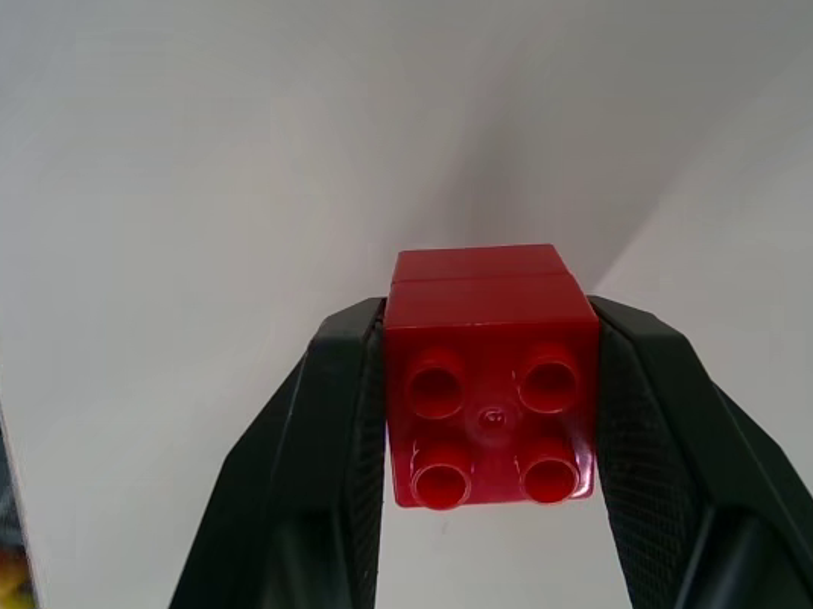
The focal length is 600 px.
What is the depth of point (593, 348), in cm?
8.3
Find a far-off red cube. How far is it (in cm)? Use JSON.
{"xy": [490, 327], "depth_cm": 8.1}
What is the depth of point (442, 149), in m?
0.14
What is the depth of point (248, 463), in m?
0.06
